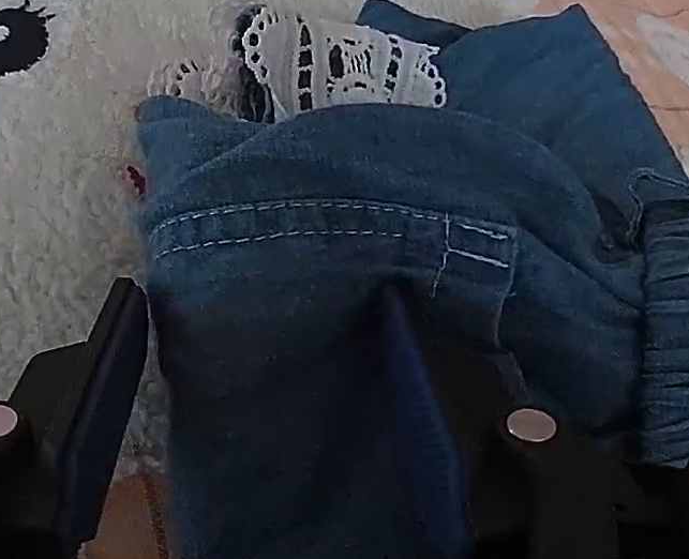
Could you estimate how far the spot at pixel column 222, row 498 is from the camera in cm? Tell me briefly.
It's roughly 10.6 centimeters from the lens.
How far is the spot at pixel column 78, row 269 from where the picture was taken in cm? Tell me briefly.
Roughly 13.8 centimeters from the viewpoint.
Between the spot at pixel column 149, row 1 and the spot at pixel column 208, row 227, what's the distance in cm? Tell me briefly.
Close to 12.3 centimeters.
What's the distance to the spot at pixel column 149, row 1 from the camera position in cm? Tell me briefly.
About 19.0 centimeters.
